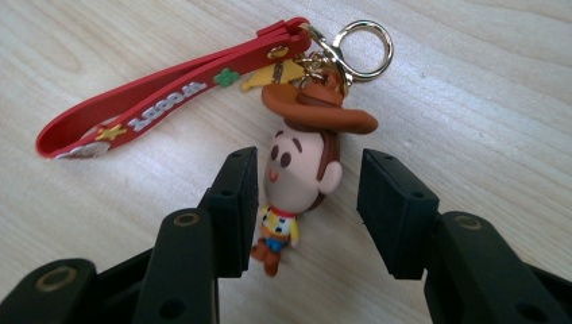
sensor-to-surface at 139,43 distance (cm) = 12
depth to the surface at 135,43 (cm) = 12
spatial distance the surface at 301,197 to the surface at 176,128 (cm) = 6
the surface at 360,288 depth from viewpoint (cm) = 12
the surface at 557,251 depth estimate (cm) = 12
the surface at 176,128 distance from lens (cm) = 12
